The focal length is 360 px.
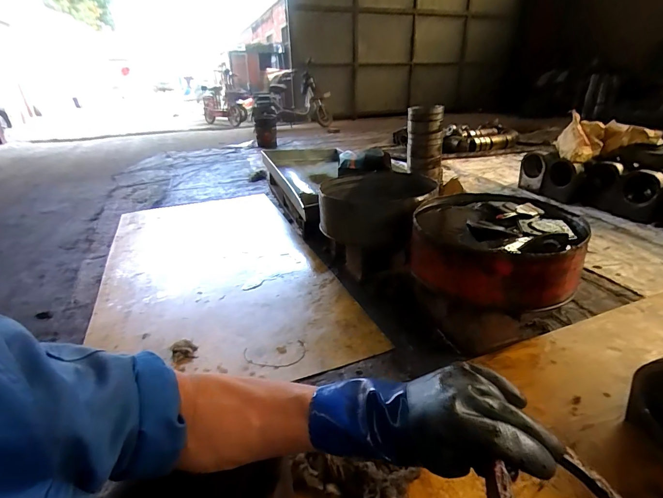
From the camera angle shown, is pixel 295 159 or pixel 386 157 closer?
pixel 386 157

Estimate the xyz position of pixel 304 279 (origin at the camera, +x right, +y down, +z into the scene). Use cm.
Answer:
(-11.6, 13.0, 153.3)

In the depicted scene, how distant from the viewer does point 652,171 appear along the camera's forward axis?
6.076 ft

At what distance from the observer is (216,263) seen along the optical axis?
1.744 metres

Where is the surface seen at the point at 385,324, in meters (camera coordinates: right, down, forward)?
(0.198, 0.278, 1.329)

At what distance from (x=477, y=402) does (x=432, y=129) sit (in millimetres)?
1666

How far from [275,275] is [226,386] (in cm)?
127.2

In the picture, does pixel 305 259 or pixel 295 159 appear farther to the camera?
pixel 295 159

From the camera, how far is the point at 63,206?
225.0 centimetres

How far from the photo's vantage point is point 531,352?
1.140 meters

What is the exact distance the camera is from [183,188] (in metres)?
2.359

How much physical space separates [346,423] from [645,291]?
1.591 m

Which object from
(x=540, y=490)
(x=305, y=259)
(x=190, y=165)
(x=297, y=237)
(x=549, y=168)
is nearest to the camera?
(x=540, y=490)

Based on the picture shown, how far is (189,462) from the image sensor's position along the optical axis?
0.365 meters

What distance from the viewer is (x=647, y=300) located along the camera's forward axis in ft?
4.352

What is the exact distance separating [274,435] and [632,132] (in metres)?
2.548

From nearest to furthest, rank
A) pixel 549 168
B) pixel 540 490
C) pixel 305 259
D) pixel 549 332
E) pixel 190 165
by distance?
pixel 540 490 < pixel 549 332 < pixel 305 259 < pixel 549 168 < pixel 190 165

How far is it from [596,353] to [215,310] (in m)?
1.328

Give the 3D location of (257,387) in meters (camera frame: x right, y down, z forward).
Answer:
(-0.080, 0.150, 0.390)

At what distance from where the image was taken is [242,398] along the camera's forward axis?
374 millimetres

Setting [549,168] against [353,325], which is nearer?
[353,325]

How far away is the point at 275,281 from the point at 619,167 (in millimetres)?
1870

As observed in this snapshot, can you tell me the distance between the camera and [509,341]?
3.895 ft
